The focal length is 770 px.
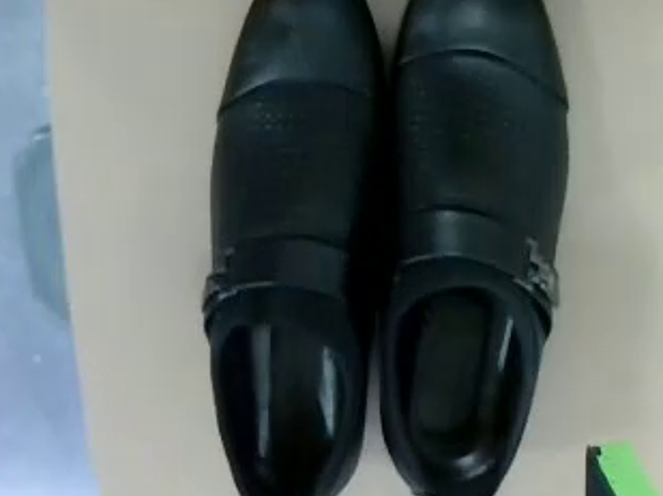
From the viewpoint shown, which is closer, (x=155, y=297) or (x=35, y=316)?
(x=155, y=297)

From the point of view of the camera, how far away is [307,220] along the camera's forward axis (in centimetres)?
33.5

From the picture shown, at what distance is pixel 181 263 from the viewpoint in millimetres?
425

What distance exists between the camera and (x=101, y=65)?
1.333 feet

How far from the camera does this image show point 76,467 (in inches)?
58.52

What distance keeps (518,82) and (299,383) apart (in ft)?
0.562

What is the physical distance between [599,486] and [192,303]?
0.335 metres

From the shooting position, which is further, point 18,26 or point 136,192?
point 18,26

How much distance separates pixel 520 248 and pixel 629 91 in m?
0.121

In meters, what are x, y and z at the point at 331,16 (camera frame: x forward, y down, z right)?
(0.353, -0.109, 0.000)

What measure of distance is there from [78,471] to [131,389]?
117.8 cm

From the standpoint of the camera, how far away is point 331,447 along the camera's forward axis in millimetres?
353

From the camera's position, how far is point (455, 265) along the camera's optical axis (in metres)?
0.315

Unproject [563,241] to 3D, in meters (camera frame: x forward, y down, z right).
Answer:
(0.398, -0.004, 0.123)

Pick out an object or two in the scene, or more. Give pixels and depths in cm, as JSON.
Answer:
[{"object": "shoes", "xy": [455, 159], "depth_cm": 33.7}]

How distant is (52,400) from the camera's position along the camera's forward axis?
1460 millimetres

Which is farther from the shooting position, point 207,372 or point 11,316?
point 11,316

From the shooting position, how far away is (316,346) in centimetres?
34.0
